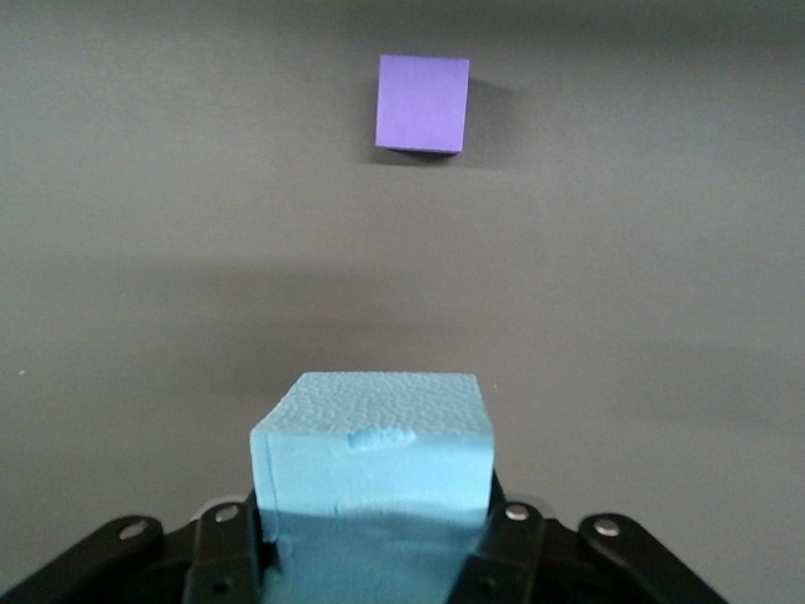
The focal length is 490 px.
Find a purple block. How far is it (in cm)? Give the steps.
Pixel: (423, 88)
Edges: (419, 150), (425, 57)
Size in pixels = sqrt((425 - 419)**2 + (150 - 57)**2) = 93 px
True size ~ 6.0 cm
Depth = focal length * true size / size in pixels = 490 * 6.0 / 93 = 31.6 cm
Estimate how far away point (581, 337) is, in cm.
43.0
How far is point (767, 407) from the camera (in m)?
0.435
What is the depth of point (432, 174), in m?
0.402
